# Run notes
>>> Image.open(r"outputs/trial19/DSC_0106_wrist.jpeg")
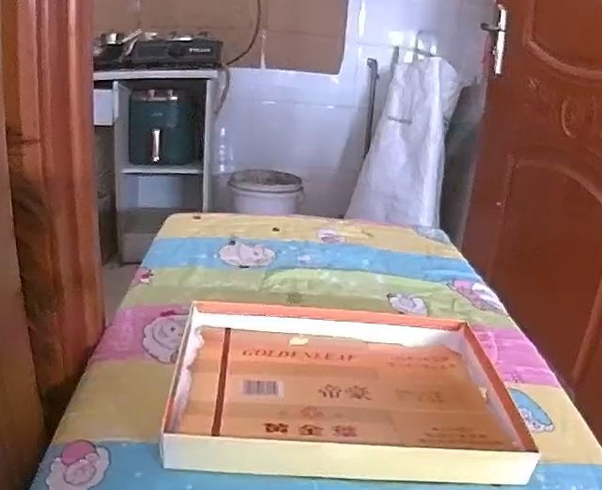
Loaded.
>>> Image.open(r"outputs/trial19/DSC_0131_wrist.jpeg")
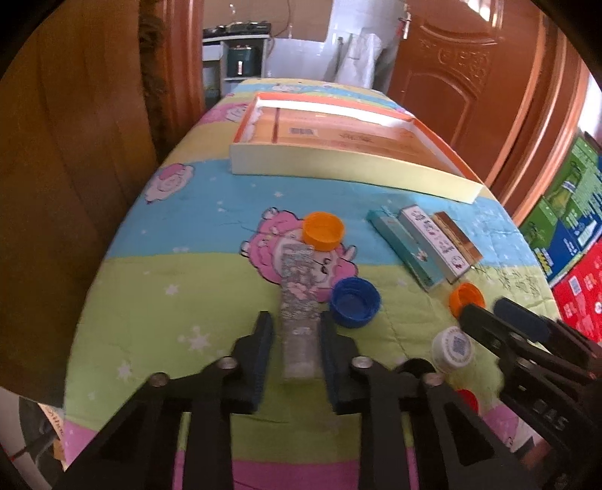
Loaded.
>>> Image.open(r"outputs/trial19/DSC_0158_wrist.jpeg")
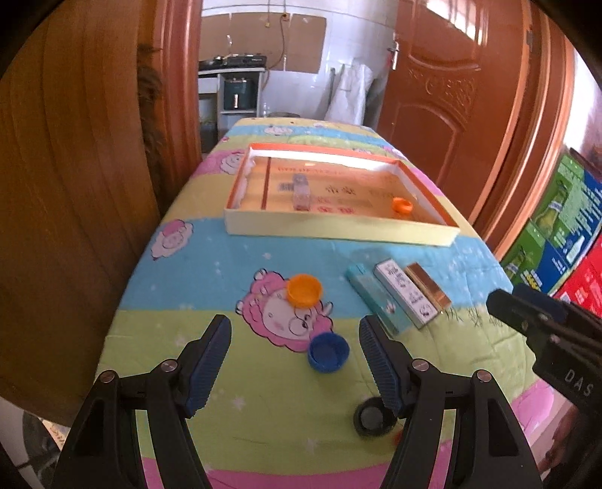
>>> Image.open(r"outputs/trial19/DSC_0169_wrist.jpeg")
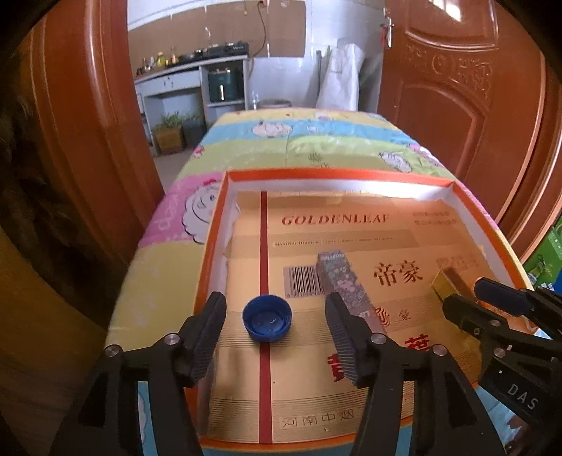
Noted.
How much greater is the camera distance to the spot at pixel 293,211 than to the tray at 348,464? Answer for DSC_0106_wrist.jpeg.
1840 mm
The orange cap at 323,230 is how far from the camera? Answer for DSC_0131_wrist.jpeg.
164 mm
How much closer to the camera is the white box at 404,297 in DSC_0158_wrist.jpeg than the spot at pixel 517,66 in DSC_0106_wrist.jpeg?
1079 mm
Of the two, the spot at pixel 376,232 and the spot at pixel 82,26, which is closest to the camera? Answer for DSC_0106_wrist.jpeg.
The spot at pixel 82,26
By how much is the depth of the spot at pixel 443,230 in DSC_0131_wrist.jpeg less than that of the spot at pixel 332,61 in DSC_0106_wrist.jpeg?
2280 mm
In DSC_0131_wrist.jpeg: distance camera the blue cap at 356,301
136 mm
